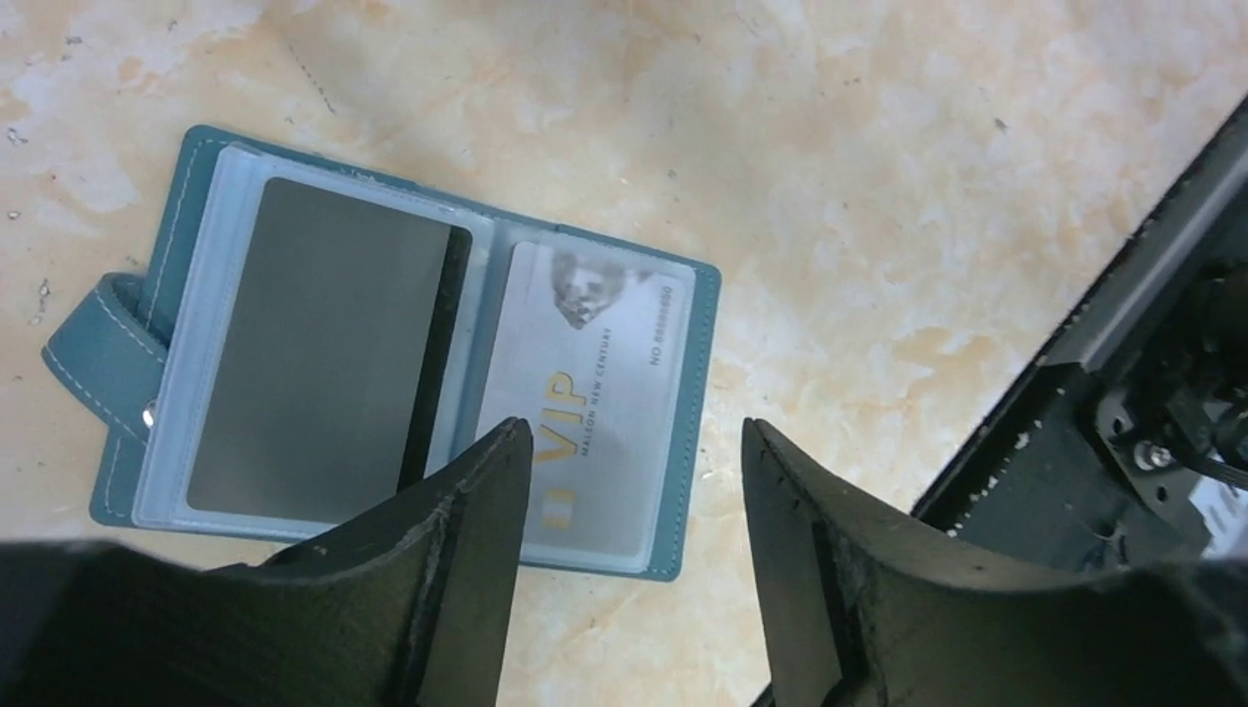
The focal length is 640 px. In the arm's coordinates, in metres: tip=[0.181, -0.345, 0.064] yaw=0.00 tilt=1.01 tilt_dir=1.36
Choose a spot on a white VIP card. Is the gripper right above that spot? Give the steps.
White VIP card: pixel (590, 338)
Going straight down, the gripper lands at: (590, 433)
Offset right in the image ≈ 0.000 m
Offset up in the image ≈ 0.028 m
Image right, in the arm's axes = (cos(yaw), sin(yaw)) = (cos(0.00), sin(0.00)) = (1.000, 0.000)
Image up, in the arm's axes = (-sin(yaw), cos(yaw)) = (0.000, 1.000)
Move = offset right × image right + offset up × image up = 0.000 × (1.000, 0.000) + 0.028 × (0.000, 1.000) = (0.000, 0.028) m
New position = tip + move = (0.181, -0.345) + (0.000, 0.028) = (0.181, -0.317) m
Distance to move = √(0.000² + 0.028²) = 0.028 m
Lined up (within 0.02 m)? 0.028 ≥ 0.02, so no
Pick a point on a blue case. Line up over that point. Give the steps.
Blue case: pixel (106, 352)
Going straight down, the gripper lands at: (590, 433)
Offset right in the image ≈ -0.119 m
Offset up in the image ≈ 0.019 m
Image right, in the arm's axes = (cos(yaw), sin(yaw)) = (cos(0.00), sin(0.00)) = (1.000, 0.000)
Image up, in the arm's axes = (-sin(yaw), cos(yaw)) = (0.000, 1.000)
Move = offset right × image right + offset up × image up = -0.119 × (1.000, 0.000) + 0.019 × (0.000, 1.000) = (-0.119, 0.019) m
New position = tip + move = (0.181, -0.345) + (-0.119, 0.019) = (0.062, -0.326) m
Distance to move = √((-0.119)² + 0.019²) = 0.121 m
Lined up before the move (within 0.02 m)? 0.121 ≥ 0.02, so no
